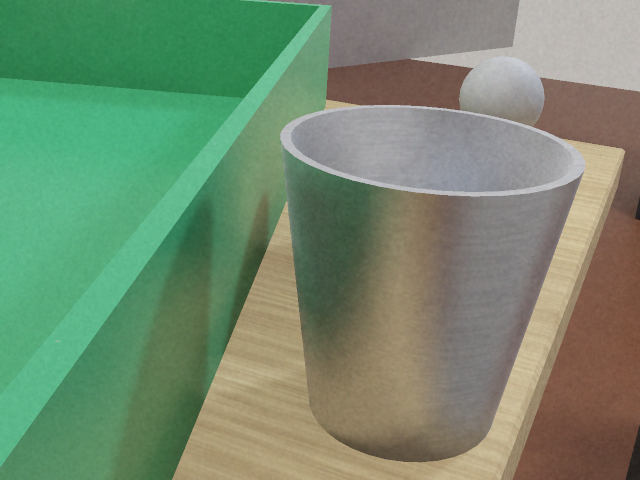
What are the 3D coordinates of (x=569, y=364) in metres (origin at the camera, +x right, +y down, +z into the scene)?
(0.534, 0.267, 1.745)

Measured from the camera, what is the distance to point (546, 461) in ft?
4.723

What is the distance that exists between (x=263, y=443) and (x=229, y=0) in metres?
0.424

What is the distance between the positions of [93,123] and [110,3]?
0.120m

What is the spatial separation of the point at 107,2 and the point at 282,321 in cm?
38.4

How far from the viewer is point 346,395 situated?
9.33 inches

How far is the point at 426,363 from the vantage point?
8.73 inches

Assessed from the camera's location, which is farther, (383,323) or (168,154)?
(168,154)

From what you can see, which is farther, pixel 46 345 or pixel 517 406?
pixel 517 406

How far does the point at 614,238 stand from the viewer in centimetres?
241.6

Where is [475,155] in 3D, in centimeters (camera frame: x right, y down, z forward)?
(5.1, -2.8, 26.9)

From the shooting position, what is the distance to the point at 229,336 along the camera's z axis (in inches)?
11.78

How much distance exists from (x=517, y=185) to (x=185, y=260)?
109 millimetres

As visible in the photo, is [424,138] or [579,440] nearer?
[424,138]

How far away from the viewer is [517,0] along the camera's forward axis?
17.303 feet

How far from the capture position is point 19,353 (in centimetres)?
27.8

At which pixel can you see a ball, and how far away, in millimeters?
(503, 90), 529 millimeters

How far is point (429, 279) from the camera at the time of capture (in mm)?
207
